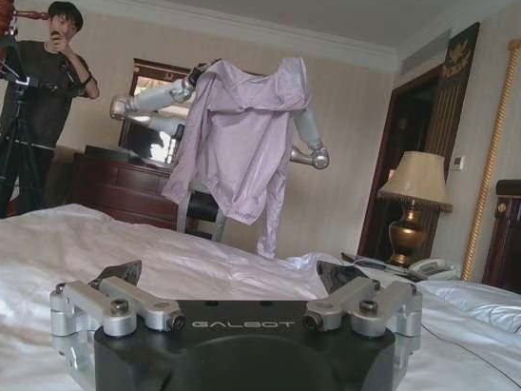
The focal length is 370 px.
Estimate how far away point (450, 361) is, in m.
0.62
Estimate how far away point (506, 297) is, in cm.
140.8
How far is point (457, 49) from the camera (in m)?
2.58
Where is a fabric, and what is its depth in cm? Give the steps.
Position in the image: (234, 148)
Opposite edges: (184, 135), (288, 158)
Span in pixels = sqrt((288 - 184)^2 + (158 - 135)^2) = 107 px
Actual span: about 42.2 cm
Depth = focal length * actual span / span in pixels = 370 * 42.2 / 107 = 145.9 cm
